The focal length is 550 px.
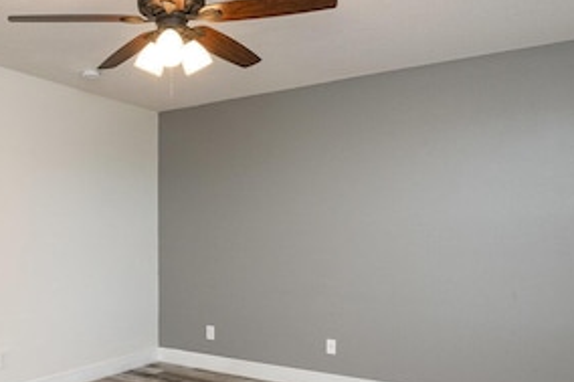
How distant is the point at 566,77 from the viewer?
4142 millimetres

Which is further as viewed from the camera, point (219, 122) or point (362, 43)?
point (219, 122)

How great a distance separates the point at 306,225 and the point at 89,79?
85.6 inches

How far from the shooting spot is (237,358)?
495 cm

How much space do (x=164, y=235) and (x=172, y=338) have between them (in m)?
1.05

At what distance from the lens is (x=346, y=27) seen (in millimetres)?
3526

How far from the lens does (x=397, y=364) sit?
14.5 ft

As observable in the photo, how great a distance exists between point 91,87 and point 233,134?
4.48 ft

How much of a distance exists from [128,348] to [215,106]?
8.11 ft

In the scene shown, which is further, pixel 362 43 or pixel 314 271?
pixel 314 271

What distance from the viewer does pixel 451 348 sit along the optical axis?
168 inches

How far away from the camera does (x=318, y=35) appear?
3.62 metres

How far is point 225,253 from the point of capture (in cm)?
510

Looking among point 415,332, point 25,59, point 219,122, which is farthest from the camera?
point 219,122

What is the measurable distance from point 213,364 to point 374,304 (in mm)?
1640

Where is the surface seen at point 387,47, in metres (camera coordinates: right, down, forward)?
(0.61, -0.94, 4.00)

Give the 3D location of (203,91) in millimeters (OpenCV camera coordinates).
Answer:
(-768, -863, 4841)

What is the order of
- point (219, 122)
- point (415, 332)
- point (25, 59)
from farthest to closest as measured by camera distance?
point (219, 122) > point (415, 332) > point (25, 59)

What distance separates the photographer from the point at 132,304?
5.05 m

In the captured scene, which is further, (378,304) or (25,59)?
(378,304)

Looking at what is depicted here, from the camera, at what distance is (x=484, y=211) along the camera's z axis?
4.29m

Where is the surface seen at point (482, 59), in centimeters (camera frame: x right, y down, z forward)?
(130, -90, 436)

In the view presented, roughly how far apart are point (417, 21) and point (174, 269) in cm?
313
